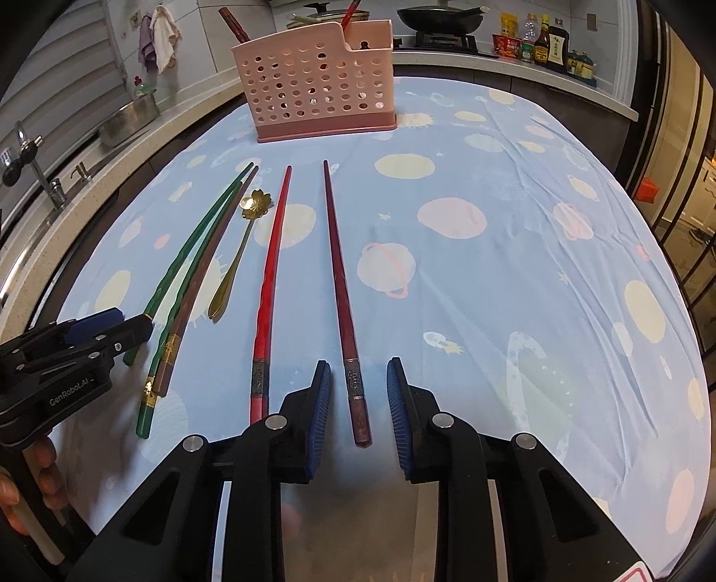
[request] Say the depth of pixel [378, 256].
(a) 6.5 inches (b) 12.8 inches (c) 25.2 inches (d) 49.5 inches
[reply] (a)
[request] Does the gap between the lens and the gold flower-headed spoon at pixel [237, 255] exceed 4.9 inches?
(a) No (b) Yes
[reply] (b)
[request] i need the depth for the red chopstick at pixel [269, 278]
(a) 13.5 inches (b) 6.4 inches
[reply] (b)
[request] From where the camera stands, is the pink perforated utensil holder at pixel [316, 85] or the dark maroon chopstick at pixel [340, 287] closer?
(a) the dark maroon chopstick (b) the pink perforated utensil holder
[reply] (a)
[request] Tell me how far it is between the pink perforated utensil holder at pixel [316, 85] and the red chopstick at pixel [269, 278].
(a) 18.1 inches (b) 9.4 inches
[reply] (b)
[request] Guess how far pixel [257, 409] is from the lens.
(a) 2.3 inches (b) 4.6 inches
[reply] (b)
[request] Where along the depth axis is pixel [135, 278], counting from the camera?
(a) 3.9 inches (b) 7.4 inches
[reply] (b)
